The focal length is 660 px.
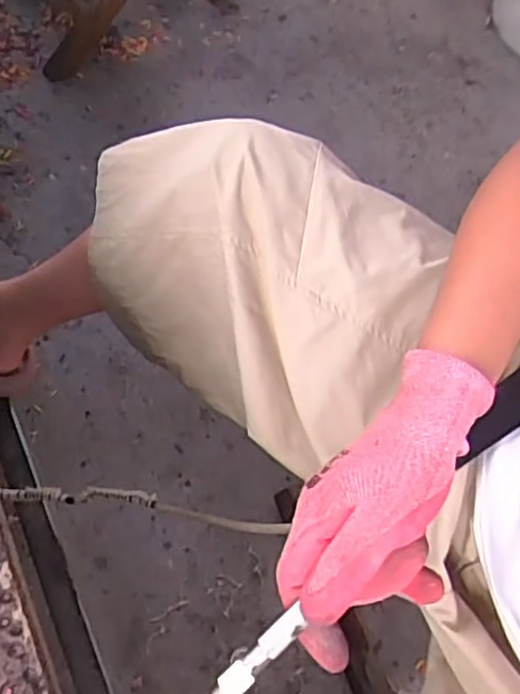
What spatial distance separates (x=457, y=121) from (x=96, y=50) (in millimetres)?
691

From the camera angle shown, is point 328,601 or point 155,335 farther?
point 155,335

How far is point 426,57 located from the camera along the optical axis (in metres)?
1.320

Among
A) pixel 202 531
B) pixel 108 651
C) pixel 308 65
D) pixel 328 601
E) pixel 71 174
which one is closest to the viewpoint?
pixel 328 601

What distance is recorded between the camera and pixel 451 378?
34.6 cm

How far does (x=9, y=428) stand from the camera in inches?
31.36

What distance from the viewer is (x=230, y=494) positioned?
0.939 meters

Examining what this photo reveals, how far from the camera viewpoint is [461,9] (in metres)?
1.375

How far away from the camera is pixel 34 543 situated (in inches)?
29.20

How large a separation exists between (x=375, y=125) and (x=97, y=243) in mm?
806

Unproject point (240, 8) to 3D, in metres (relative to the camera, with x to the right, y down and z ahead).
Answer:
(-0.038, -0.691, 1.306)

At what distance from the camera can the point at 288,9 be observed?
4.280 feet

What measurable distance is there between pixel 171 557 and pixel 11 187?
656mm

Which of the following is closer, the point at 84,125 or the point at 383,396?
the point at 383,396

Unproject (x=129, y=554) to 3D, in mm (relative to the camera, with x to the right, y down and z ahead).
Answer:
(-175, 276, 902)

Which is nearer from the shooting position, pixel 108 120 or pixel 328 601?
pixel 328 601

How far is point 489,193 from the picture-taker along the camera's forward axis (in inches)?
16.39

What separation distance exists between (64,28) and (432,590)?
48.84 inches

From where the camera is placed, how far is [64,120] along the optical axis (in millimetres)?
1145

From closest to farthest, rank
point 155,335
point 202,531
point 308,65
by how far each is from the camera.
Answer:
point 155,335
point 202,531
point 308,65

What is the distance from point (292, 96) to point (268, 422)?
860 millimetres

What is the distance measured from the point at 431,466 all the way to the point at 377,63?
115.5cm

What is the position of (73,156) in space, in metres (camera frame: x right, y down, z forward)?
(-0.326, -0.332, 1.119)
